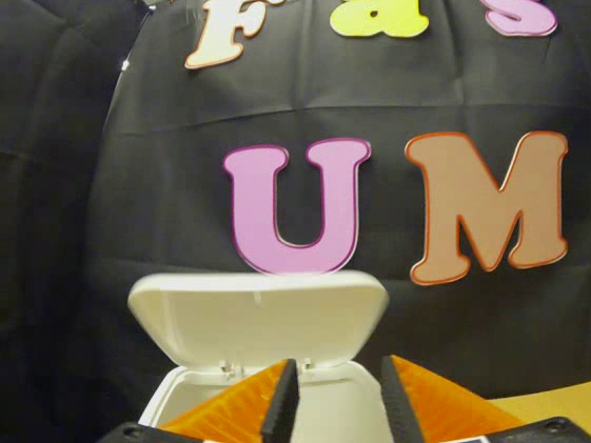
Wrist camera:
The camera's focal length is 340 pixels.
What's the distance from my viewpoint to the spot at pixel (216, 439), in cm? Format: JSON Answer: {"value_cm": 8.1}
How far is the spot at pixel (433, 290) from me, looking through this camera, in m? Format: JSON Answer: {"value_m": 0.550}
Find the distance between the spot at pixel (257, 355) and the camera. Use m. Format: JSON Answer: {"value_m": 0.300}
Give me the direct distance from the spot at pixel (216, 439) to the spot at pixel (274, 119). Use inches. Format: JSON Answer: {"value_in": 25.4}
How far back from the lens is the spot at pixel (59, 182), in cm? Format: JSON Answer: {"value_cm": 64.3}
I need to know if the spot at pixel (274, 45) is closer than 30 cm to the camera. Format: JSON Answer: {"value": false}
